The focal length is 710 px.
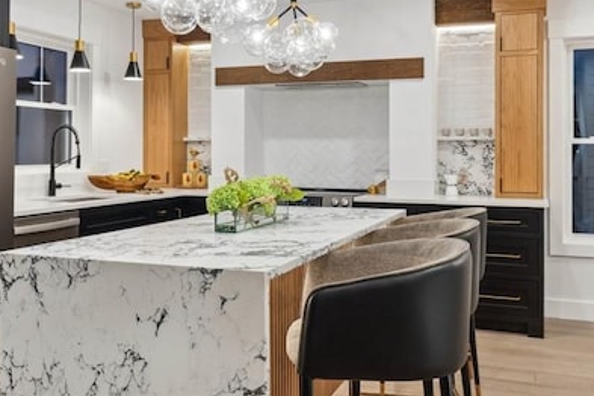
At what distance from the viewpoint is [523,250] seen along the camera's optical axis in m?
4.86

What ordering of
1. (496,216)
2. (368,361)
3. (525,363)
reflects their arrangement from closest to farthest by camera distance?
(368,361) → (525,363) → (496,216)

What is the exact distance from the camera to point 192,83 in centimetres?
634

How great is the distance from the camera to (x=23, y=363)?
2173 millimetres

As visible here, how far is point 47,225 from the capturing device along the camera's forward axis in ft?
12.9

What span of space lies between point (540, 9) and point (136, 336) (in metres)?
4.19

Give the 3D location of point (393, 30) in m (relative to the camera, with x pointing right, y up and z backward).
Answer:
(0.73, 1.27, -5.46)

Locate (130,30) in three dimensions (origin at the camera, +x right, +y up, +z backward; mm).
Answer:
(-1437, 1441, -6062)

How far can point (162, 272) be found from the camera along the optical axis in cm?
200

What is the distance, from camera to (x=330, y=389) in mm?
3543

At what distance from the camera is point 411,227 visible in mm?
3095

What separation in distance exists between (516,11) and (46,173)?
363cm

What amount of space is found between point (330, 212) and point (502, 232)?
1688mm

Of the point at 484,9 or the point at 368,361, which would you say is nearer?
the point at 368,361

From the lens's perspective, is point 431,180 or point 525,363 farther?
point 431,180

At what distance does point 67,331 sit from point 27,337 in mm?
153

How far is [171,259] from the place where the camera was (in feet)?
6.81

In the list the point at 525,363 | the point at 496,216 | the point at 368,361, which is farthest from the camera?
the point at 496,216

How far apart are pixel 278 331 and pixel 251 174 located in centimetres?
331

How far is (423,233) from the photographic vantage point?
3034 millimetres

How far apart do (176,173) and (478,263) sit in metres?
3.81

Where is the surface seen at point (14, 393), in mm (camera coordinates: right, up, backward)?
(-899, -623, -2189)
